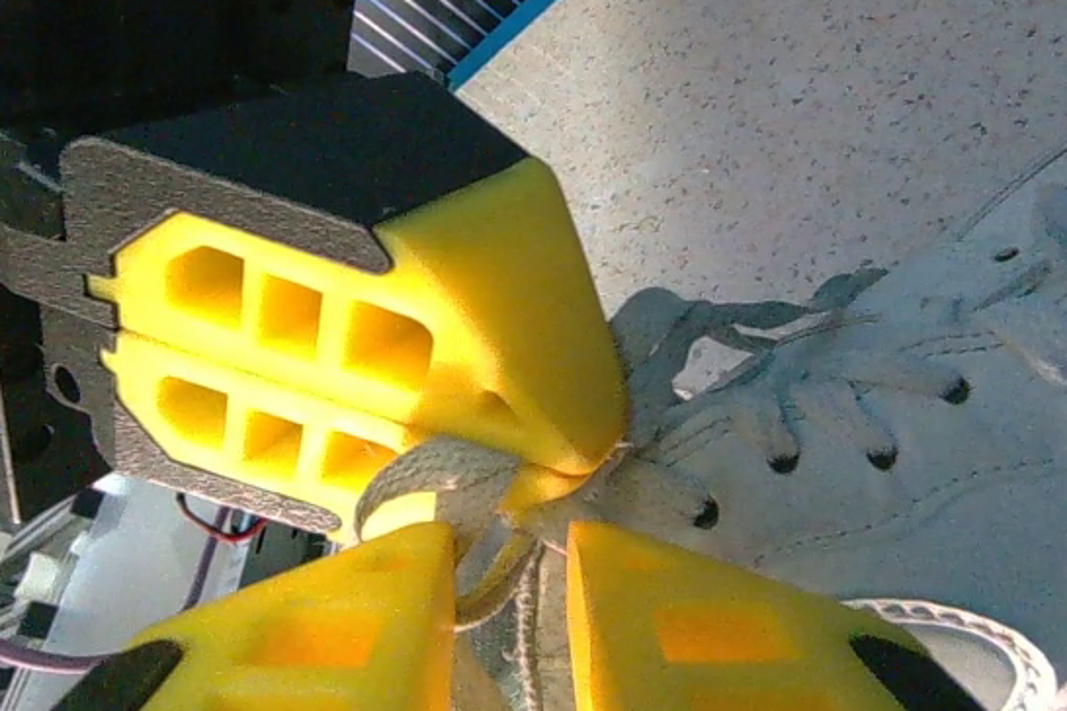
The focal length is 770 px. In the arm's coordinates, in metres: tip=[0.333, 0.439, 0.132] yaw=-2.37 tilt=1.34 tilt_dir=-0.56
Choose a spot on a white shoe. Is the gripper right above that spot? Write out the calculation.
White shoe: pixel (907, 461)
Where the gripper would land: (510, 559)
Error right in the image ≈ 0.037 m
Error up in the image ≈ 0.013 m
Image right, in the arm's axes = (cos(yaw), sin(yaw)) = (cos(-2.37), sin(-2.37)) = (-0.717, -0.697)
Image up, in the arm's axes = (-sin(yaw), cos(yaw)) = (0.697, -0.717)
Move = error right · image right + error up · image up = 0.037 · (-0.717, -0.697) + 0.013 · (0.697, -0.717) = (-0.017, -0.035) m
Goal = tip + move = (0.333, 0.439) + (-0.017, -0.035) = (0.316, 0.404) m
Distance to move = √((-0.017)² + (-0.035)²) = 0.039 m
Lined up (within 0.02 m)? 0.039 ≥ 0.02, so no
